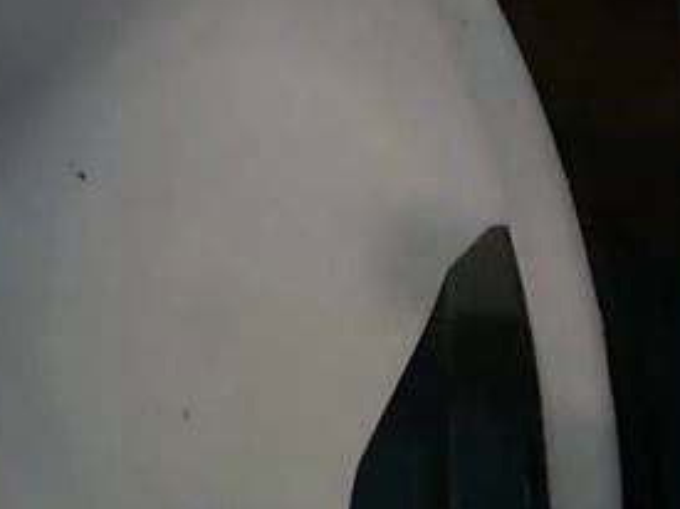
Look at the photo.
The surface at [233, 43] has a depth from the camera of 12 cm.
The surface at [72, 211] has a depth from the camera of 15 cm.
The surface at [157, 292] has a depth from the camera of 14 cm.
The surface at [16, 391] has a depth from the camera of 16 cm.
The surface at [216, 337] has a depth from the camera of 13 cm.
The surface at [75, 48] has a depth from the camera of 14 cm.
